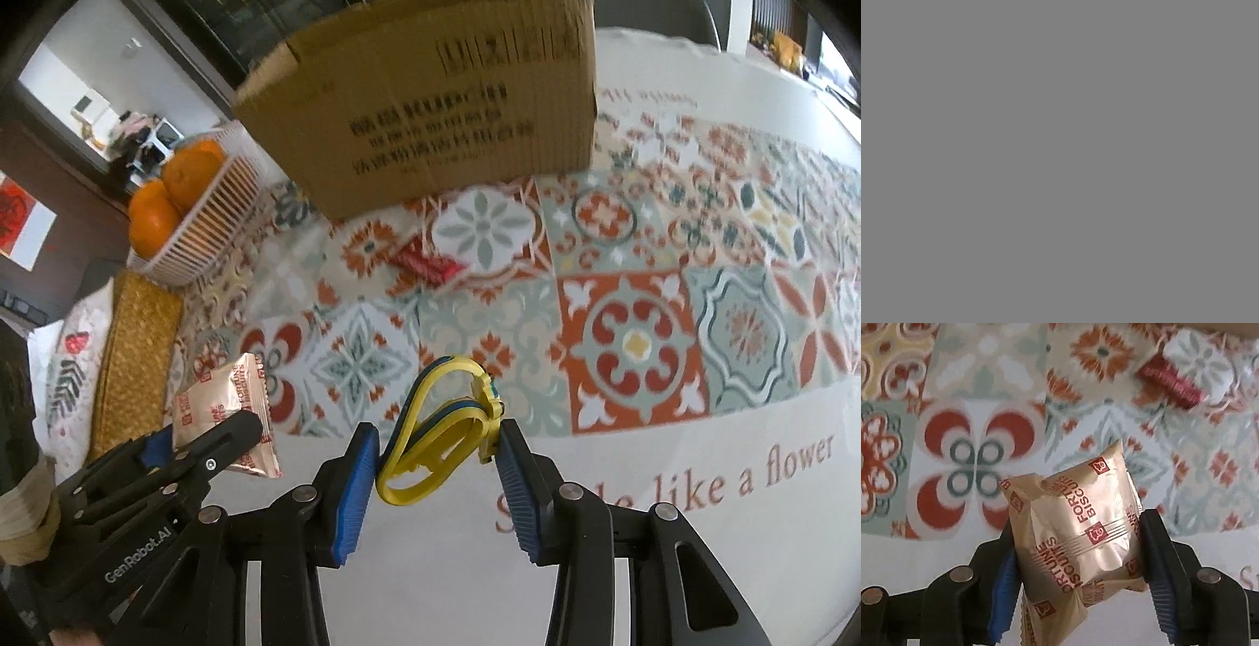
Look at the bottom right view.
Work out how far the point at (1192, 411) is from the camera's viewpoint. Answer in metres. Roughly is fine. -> I'd estimate 0.23 metres.
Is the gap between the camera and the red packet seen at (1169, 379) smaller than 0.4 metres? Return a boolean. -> True
